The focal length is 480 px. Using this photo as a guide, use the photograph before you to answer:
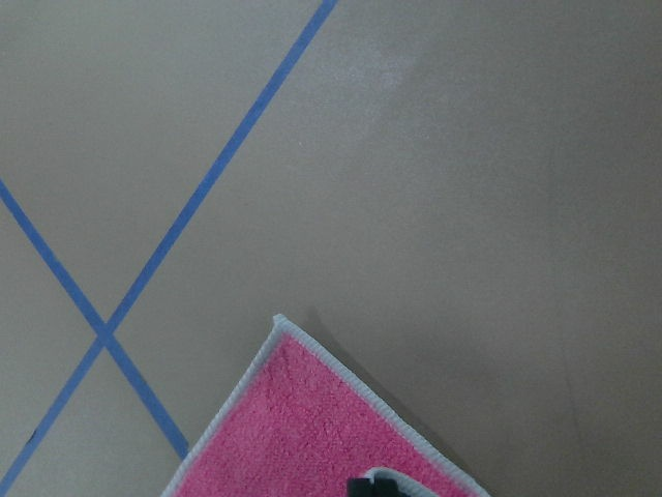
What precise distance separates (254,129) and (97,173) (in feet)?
0.474

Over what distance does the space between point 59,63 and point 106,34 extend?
59 mm

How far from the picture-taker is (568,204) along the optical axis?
0.695 feet

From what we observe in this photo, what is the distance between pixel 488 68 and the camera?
242mm

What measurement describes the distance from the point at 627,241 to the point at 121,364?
294 millimetres

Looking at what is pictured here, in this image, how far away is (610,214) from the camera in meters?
0.203

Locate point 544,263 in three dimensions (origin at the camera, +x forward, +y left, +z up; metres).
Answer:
(0.211, -0.094, -0.007)

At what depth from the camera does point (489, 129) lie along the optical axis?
235 millimetres

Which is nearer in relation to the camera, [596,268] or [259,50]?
[596,268]

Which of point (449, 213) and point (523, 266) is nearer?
point (523, 266)

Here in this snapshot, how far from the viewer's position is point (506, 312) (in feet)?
0.702

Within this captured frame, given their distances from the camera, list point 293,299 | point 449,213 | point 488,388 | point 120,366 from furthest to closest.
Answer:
point 120,366 → point 293,299 → point 449,213 → point 488,388

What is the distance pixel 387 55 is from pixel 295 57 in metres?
0.063

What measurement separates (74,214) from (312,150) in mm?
207

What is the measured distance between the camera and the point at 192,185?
316 mm

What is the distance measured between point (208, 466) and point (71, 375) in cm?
13.7

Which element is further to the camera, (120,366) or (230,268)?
(120,366)

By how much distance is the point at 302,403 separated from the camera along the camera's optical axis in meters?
0.243

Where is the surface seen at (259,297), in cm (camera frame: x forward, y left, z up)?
(27.4, 4.1, -2.9)

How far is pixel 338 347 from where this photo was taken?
246mm

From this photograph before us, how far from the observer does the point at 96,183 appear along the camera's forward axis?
36.1 cm

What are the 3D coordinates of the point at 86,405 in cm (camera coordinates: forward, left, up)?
(31.7, 16.3, -10.6)

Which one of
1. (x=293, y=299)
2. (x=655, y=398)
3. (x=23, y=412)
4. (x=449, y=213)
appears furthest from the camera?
(x=23, y=412)
